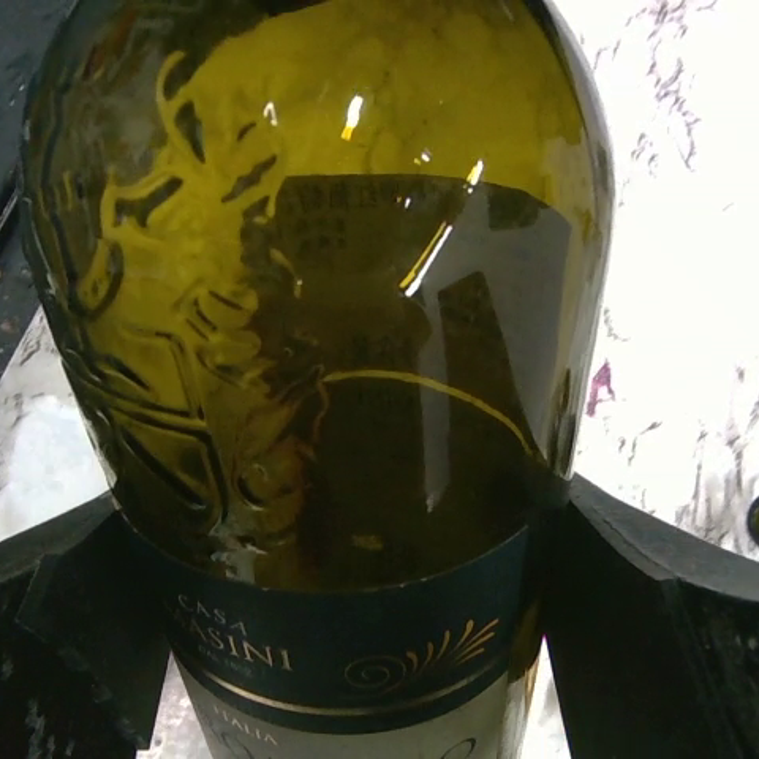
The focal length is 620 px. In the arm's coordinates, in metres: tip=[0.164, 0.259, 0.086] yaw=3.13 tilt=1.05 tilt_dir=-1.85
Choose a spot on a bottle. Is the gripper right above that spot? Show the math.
Bottle: at (317, 222)
Spot straight below the gripper: (284, 464)
Offset right in the image ~ -0.037 m (measured parallel to the ground, though from here the point appears right of the landing spot)
Offset up in the image ~ 0.025 m
Image right, in the arm's axes = (cos(yaw), sin(yaw)) = (cos(3.13), sin(3.13)) = (-1.000, 0.012)
Image up, in the arm's axes = (-sin(yaw), cos(yaw)) = (-0.012, -1.000)
Move = offset right * image right + offset up * image up = -0.037 * (-1.000, 0.012) + 0.025 * (-0.012, -1.000) = (0.037, -0.025) m
Target = tip + move = (0.164, 0.259) + (0.037, -0.025) = (0.201, 0.234) m
Length of the move = sqrt(0.037**2 + (-0.025)**2) = 0.045 m
Lined up (within 0.02 m)? 0.045 >= 0.02, so no
